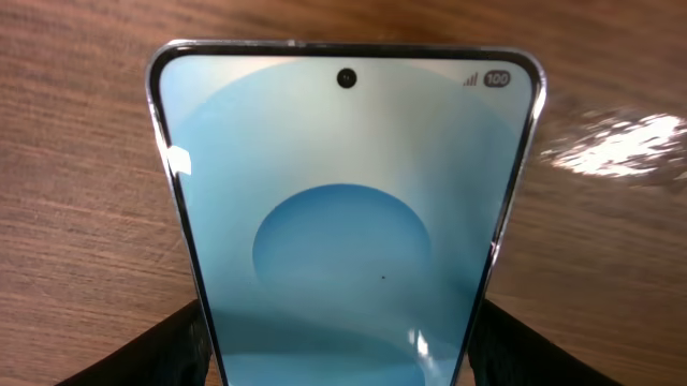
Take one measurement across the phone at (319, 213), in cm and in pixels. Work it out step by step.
Physical size ≈ 7.5 cm
Edge pixels: (178, 213), (508, 213)
Size in pixels = 508 − 178 = 330 px
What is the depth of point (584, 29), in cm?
7.5
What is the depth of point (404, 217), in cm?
7.7
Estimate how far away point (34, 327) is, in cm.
11.0
